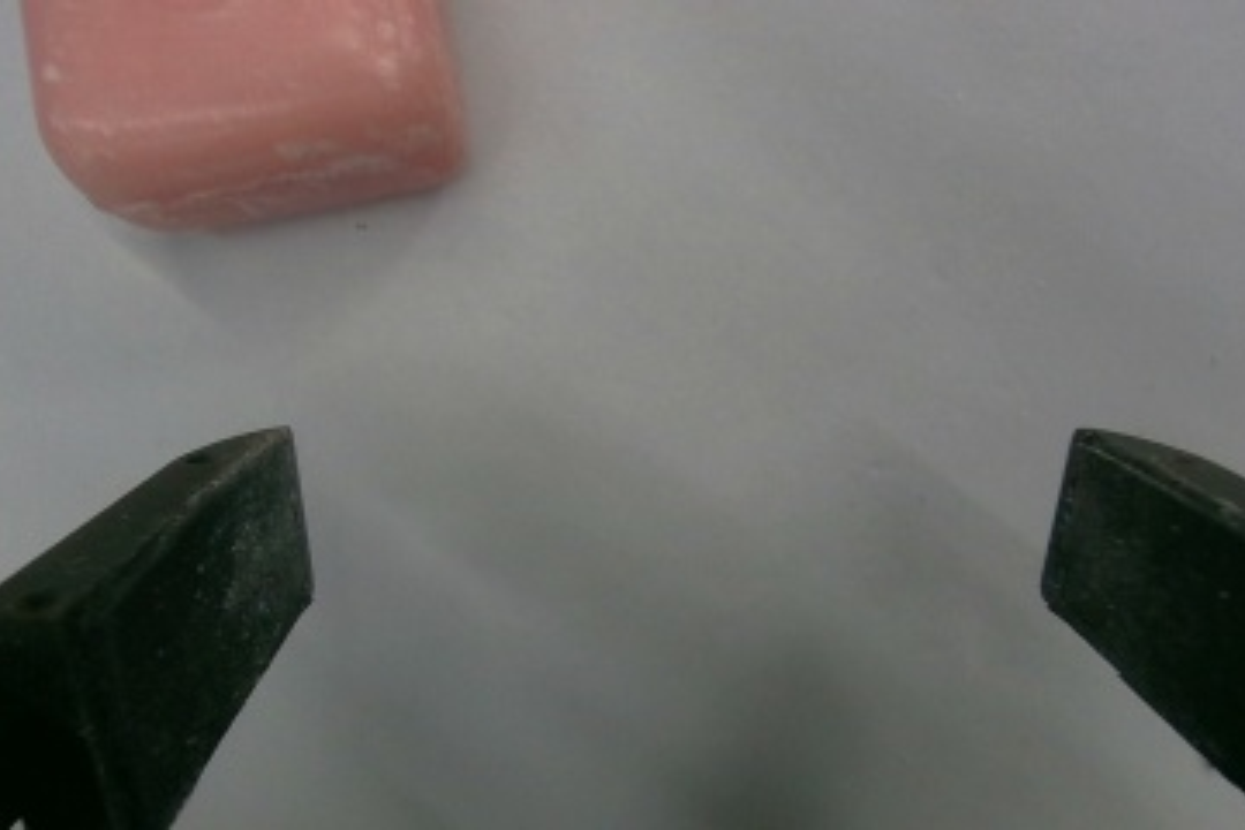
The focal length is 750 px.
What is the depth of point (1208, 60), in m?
0.115
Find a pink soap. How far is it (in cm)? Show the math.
Location: (247, 112)
Endpoints: (36, 114), (461, 114)
Size in pixels = 461 - 36 = 425 px
Actual size ≈ 5.2 cm
Distance from the camera = focal length · actual size / size in pixels = 750 · 5.2 / 425 = 9.2 cm
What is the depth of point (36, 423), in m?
0.116
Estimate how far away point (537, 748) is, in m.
0.110
